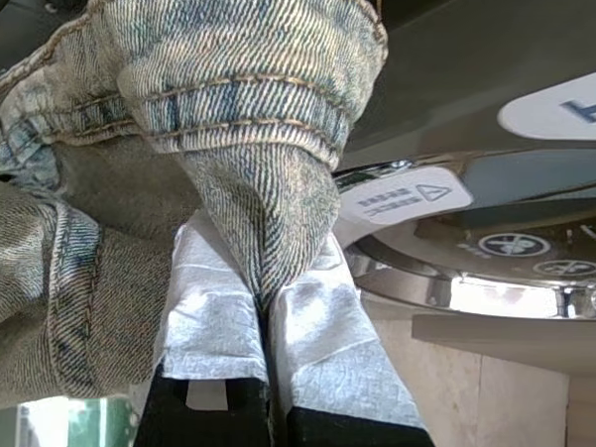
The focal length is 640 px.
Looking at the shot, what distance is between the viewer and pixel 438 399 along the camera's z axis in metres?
1.315

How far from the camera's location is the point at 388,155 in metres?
0.390

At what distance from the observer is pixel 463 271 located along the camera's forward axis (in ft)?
2.427

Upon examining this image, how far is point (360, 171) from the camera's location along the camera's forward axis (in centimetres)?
41.9

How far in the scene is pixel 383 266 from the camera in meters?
0.748
